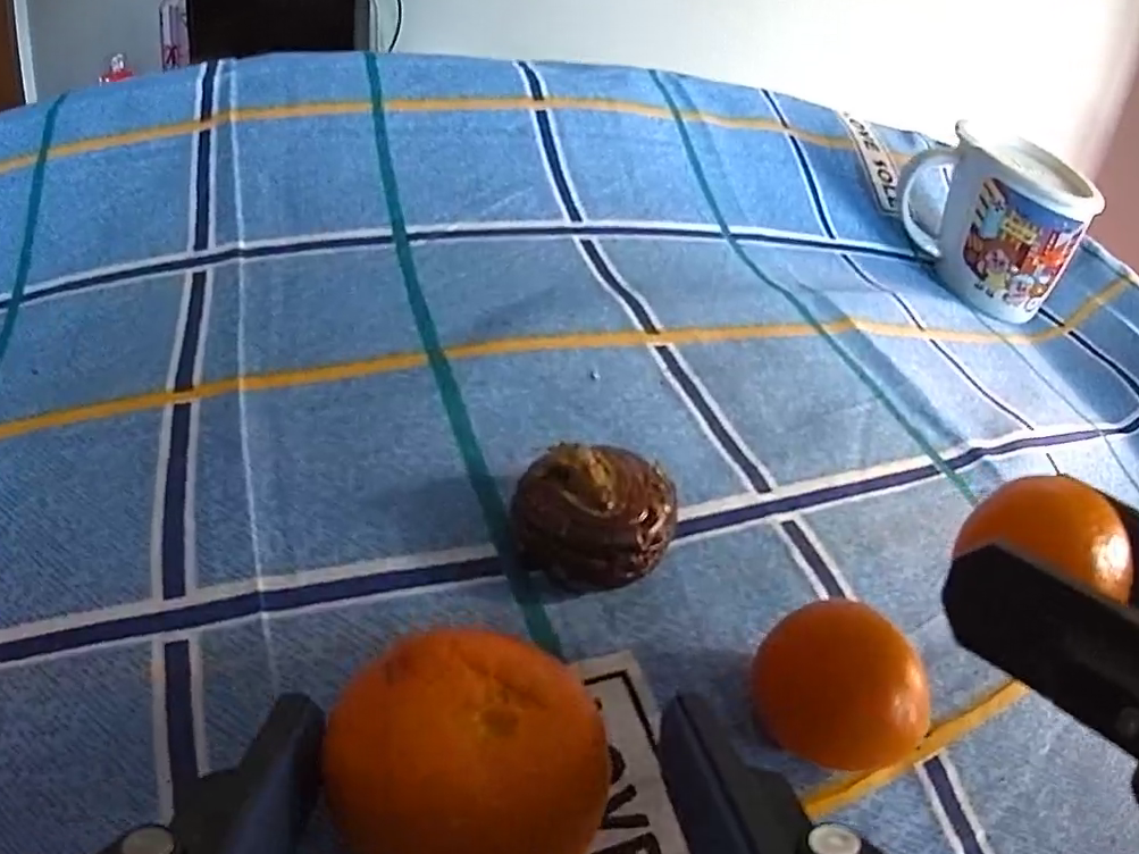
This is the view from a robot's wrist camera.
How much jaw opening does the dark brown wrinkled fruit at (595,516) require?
~3.7cm.
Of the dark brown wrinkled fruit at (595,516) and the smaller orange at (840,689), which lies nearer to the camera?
The smaller orange.
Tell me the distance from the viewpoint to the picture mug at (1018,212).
~25.6cm.
